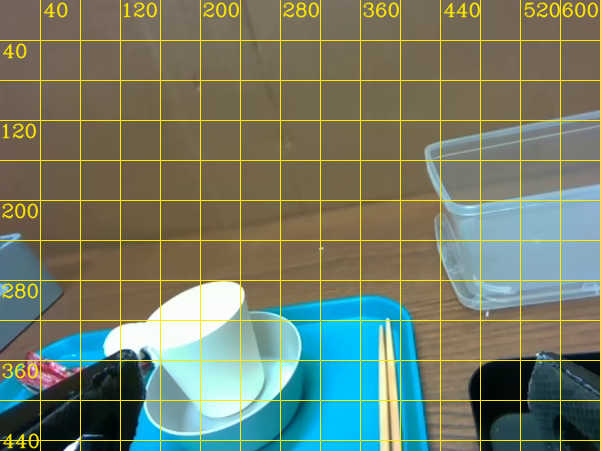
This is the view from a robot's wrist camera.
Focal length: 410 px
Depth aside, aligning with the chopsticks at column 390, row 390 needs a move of 41 mm right and 171 mm down.
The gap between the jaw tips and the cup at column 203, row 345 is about 206 mm.
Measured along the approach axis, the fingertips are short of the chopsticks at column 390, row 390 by 155 mm.
